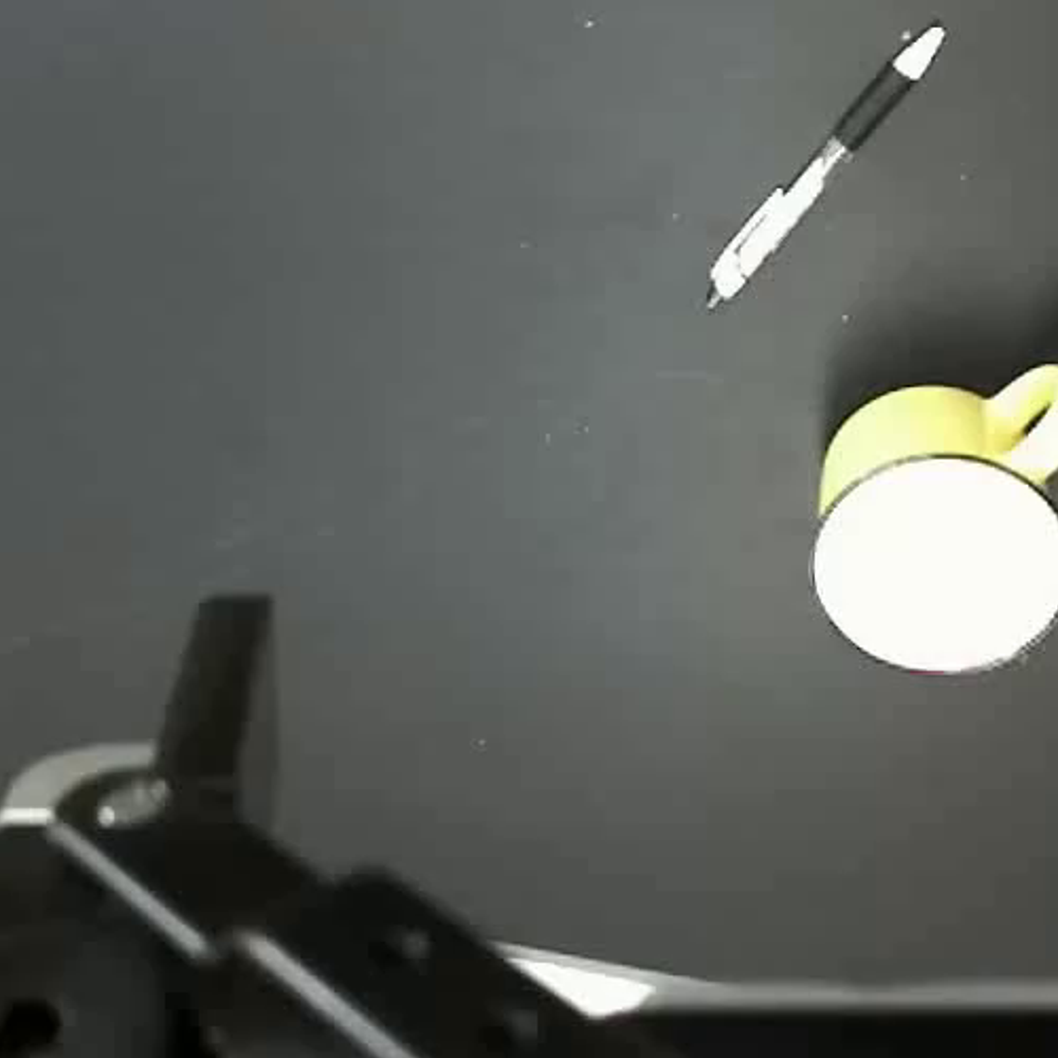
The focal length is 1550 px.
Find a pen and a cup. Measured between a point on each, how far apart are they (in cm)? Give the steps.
Pen: at (896, 79), depth ≈ 60.1 cm
Cup: at (942, 538), depth ≈ 57.9 cm
Gap in the image plane ≈ 17.7 cm
Depth gap = 60.1 - 57.9 = 2.2 cm
Total distance = sqrt(gap in the image plane^2 + depth gap^2) = sqrt(17.7^2 + 2.2^2) = 17.8 cm
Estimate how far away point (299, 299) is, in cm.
70.1
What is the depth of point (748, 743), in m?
0.75
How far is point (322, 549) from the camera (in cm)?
75.6
